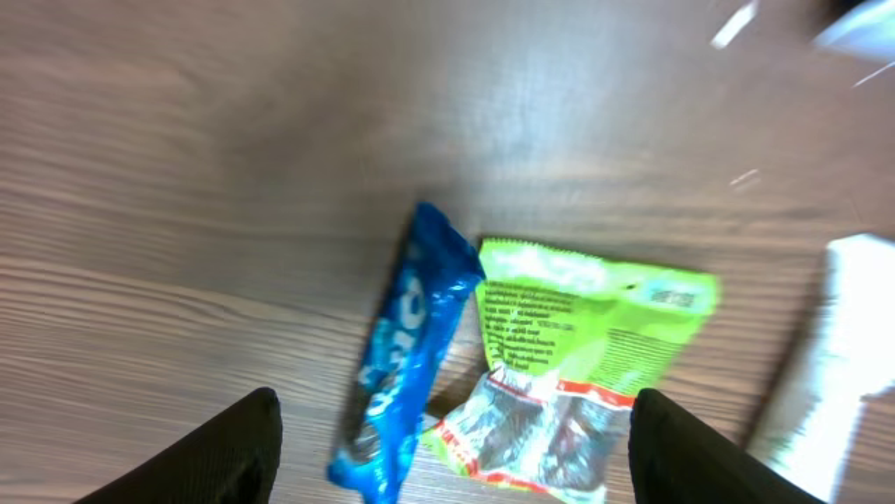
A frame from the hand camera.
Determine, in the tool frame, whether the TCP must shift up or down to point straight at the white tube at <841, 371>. down
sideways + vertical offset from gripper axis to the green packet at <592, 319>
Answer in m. right 0.080 metres, down 0.072 metres
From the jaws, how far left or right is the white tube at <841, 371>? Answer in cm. right 25.7 centimetres
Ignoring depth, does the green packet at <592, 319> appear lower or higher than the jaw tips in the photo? higher
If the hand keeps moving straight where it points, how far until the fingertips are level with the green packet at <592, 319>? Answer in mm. 140 millimetres
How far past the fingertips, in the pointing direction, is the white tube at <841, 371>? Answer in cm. 16.0 centimetres
